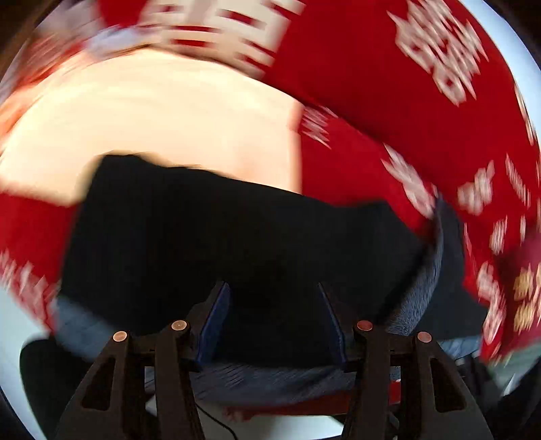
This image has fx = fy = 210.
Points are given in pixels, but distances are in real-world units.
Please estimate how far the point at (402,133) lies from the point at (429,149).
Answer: Roughly 9.3 cm.
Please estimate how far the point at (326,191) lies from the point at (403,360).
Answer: Roughly 23.0 cm.
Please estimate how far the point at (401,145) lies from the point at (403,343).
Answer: Roughly 50.9 cm.
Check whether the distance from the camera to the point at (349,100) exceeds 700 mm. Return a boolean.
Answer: False
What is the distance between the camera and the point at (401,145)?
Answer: Roughly 41.3 cm.
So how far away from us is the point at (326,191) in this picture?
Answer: Roughly 26.4 cm.
